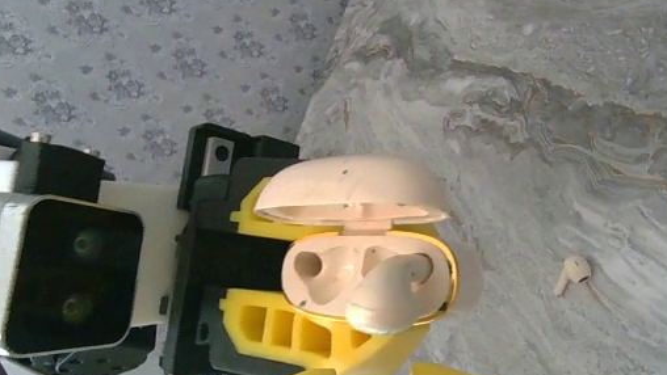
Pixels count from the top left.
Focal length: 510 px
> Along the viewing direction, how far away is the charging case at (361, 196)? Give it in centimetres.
12.0 centimetres
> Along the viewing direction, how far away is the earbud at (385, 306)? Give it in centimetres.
11.3 centimetres
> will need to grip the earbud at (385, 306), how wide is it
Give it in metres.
0.015 metres
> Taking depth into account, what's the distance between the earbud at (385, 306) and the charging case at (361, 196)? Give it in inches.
1.0 inches
